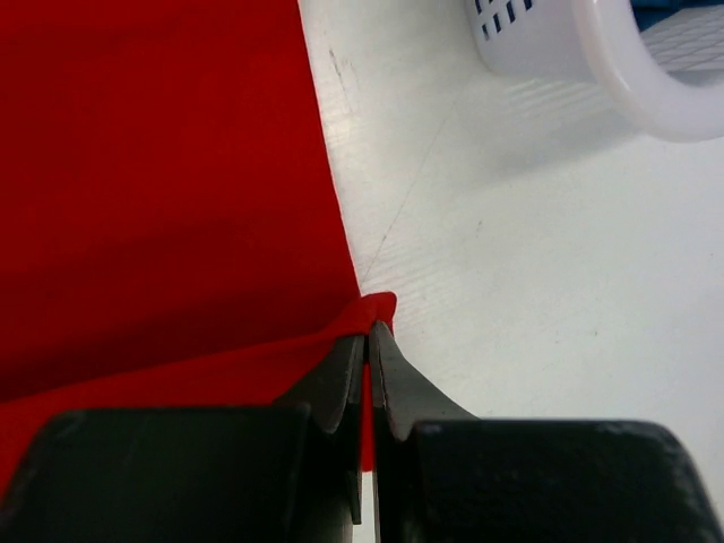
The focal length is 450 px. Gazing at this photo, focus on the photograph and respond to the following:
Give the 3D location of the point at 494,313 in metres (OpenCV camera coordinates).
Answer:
(0.063, 0.018, 0.227)

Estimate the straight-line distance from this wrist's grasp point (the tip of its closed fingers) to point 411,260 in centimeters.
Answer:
6.8

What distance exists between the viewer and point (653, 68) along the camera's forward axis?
0.103 meters

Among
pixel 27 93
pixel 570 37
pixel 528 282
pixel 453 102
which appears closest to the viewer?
pixel 570 37

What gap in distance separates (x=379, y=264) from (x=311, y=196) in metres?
0.044

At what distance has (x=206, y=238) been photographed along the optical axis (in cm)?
17.7

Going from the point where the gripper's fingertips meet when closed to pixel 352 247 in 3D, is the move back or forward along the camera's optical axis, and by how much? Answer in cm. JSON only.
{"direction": "forward", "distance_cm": 5.1}

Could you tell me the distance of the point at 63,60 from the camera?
0.159 m

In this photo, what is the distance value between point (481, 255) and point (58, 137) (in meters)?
0.183

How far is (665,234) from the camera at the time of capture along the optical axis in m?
0.249

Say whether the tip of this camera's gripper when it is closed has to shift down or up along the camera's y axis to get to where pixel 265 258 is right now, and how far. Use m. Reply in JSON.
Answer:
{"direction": "up", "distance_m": 0.026}

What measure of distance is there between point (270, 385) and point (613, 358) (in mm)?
193

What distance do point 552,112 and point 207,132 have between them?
0.161 meters

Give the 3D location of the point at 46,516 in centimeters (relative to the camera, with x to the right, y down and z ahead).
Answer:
(-2.2, 1.6, 2.9)

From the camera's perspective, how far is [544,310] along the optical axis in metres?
0.235

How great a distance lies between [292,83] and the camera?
0.180 m

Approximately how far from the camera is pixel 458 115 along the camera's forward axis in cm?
20.3

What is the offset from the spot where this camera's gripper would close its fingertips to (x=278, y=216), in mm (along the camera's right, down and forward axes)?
(-37, -44, 35)

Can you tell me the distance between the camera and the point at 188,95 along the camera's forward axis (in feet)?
0.560

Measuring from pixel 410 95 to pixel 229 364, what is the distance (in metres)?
0.141

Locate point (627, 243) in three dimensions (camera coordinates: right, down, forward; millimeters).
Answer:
(141, -19, 243)

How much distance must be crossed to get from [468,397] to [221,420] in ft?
0.701

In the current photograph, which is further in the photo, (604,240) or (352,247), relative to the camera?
(604,240)

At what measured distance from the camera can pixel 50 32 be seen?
15.6 cm

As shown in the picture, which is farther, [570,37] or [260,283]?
[260,283]

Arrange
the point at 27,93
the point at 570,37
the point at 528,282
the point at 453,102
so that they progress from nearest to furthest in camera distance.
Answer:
the point at 570,37
the point at 27,93
the point at 453,102
the point at 528,282

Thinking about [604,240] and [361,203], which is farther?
[604,240]
